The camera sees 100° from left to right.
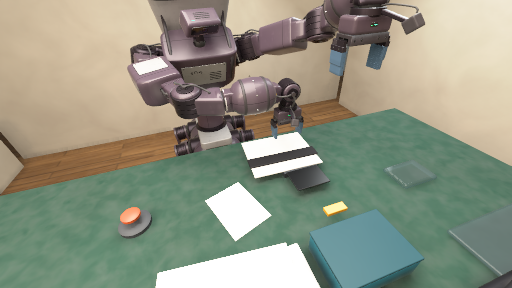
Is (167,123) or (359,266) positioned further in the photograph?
(167,123)

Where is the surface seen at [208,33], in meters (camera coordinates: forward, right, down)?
(0.873, -0.192, -0.447)

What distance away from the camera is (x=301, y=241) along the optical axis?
577 mm

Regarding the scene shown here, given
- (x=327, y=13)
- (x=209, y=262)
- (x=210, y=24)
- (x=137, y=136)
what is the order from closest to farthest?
(x=209, y=262), (x=327, y=13), (x=210, y=24), (x=137, y=136)

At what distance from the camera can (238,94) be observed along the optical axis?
2.232ft

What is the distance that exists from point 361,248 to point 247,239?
0.923 feet

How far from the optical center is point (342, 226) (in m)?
0.53

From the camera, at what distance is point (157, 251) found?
1.877 ft

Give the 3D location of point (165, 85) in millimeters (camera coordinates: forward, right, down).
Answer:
(730, -306, -198)

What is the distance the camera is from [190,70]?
37.45 inches

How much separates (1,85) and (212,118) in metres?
2.01

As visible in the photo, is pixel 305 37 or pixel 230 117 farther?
pixel 230 117

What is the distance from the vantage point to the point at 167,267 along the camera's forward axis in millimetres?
537

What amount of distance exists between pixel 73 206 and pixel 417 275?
1001 millimetres

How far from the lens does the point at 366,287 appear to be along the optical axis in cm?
43.9

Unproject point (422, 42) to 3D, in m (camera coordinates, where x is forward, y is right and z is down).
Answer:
(1.744, 1.346, -0.821)

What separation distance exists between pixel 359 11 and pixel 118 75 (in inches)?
89.61

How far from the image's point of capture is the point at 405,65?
192.1cm

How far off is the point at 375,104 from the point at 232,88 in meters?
2.15

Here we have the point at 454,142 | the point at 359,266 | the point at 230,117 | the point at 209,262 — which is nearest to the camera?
the point at 359,266

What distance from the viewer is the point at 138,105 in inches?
89.50

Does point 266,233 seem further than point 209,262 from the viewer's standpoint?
Yes

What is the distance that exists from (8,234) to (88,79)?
5.990 ft
